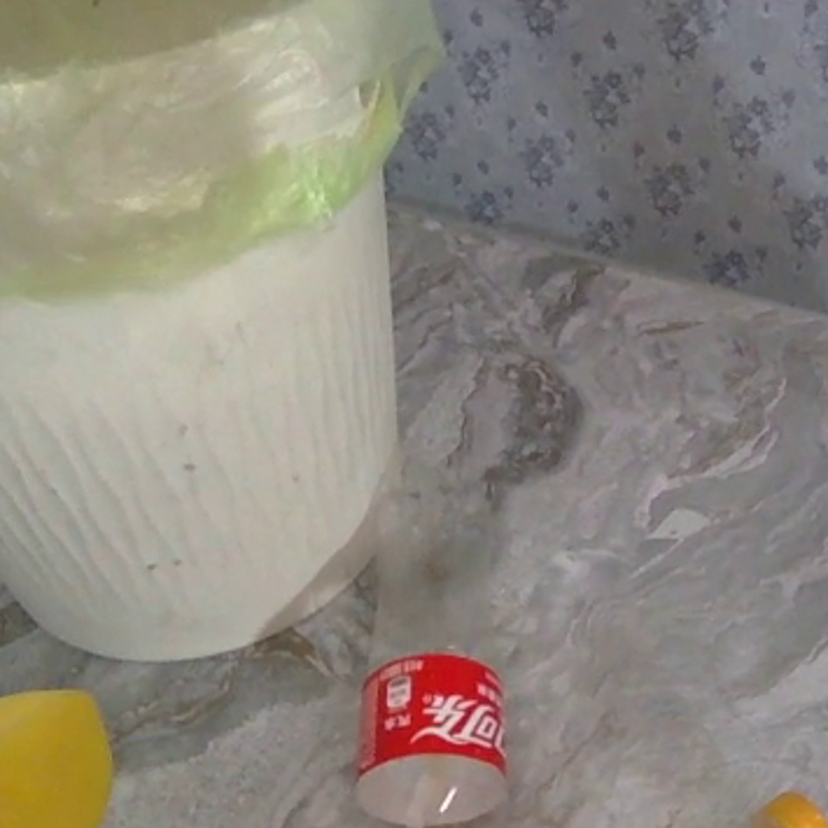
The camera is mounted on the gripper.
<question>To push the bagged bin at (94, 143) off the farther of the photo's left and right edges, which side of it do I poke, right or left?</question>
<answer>left</answer>
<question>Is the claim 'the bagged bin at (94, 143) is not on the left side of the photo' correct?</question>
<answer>no</answer>
